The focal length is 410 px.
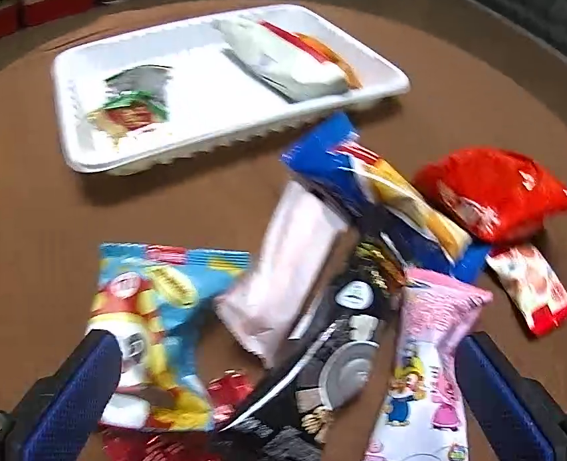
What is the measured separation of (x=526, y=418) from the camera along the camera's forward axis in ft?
0.229

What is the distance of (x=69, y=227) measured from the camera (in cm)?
26.4

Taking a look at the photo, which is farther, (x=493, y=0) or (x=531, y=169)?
(x=493, y=0)

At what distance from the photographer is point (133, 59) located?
37.2 centimetres

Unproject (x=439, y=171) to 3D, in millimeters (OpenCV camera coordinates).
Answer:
(109, -41, 271)

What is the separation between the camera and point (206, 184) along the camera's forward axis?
29.8cm

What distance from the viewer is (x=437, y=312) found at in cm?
22.2

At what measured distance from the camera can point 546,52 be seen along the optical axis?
1.811 m

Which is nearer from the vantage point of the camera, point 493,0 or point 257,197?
point 257,197

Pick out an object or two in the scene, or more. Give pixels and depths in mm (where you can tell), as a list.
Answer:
- black pack [319,391]
- blue box [366,198]
- white tray [141,155]: 276 mm
- pale pink pouch [283,274]

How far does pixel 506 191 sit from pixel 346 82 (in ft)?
0.547

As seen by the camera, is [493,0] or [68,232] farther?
[493,0]

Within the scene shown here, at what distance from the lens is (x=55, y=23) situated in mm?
1521

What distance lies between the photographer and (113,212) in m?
0.275

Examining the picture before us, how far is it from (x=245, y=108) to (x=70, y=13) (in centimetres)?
182.4

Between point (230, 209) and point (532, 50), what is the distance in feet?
7.379

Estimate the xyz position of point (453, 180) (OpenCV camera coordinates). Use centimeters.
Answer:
(11.7, -3.4, 26.4)

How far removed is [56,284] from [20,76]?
294 mm
